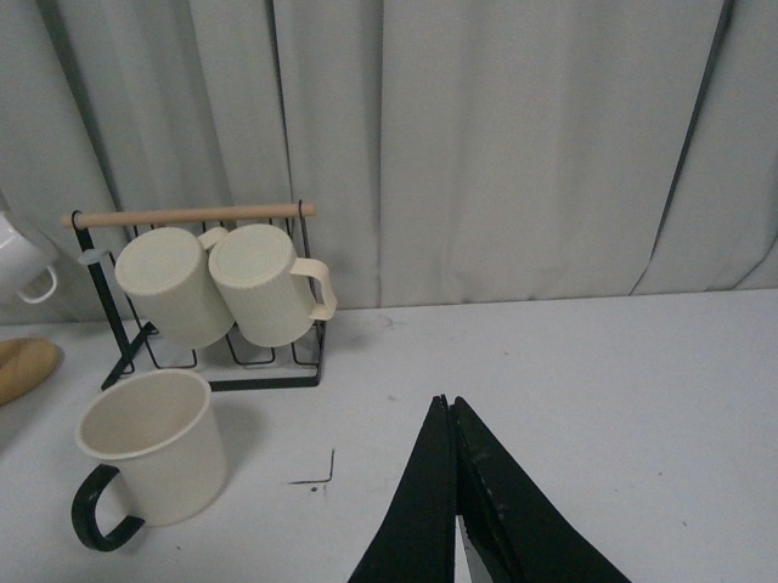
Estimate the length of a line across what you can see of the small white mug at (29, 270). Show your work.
Actual span ≈ 8.4 cm
Endpoints: (29, 224), (29, 303)
Apparent span = 303 - 224 = 79 px
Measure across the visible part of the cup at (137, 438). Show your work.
Actual span ≈ 11.3 cm
Endpoints: (125, 381), (156, 524)
Apparent span = sqrt((156 - 125)^2 + (524 - 381)^2) = 146 px
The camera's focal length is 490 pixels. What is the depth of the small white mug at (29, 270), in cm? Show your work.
Distance from the camera = focal length * actual span / apparent span = 490 * 8.4 / 79 = 52.1 cm
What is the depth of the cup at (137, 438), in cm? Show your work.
Distance from the camera = focal length * actual span / apparent span = 490 * 11.3 / 146 = 37.9 cm
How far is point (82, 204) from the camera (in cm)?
52.0
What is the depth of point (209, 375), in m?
0.522
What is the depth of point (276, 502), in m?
0.389
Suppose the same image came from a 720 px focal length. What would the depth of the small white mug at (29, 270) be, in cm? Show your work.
Distance from the camera = focal length * actual span / apparent span = 720 * 8.4 / 79 = 76.6 cm
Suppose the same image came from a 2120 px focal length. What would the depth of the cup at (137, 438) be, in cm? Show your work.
Distance from the camera = focal length * actual span / apparent span = 2120 * 11.3 / 146 = 164.1 cm
